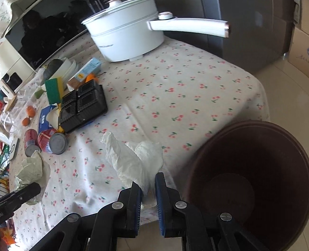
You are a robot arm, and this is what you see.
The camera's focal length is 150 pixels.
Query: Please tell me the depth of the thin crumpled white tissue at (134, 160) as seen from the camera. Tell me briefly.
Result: Depth: 4 inches.
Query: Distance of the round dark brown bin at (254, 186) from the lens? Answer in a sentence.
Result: Its depth is about 15 inches.
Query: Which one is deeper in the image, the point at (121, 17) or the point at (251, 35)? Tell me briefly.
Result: The point at (251, 35), I'd say.
